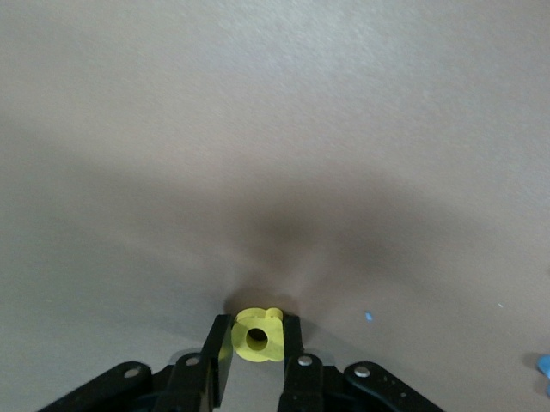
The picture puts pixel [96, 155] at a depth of 143 millimetres.
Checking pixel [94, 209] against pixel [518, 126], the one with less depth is pixel [518, 126].
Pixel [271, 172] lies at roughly 139 millimetres from the camera.
